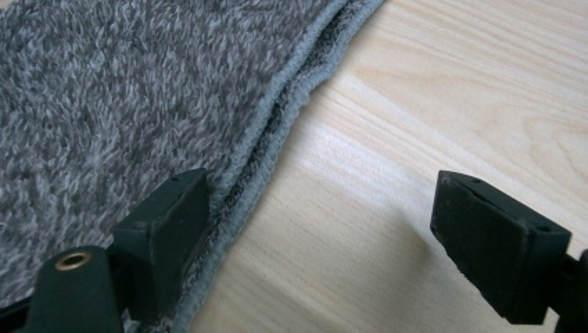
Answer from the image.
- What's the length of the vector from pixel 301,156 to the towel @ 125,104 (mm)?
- 65mm.
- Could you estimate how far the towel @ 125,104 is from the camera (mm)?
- 103mm.
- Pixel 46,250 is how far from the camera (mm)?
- 85mm.
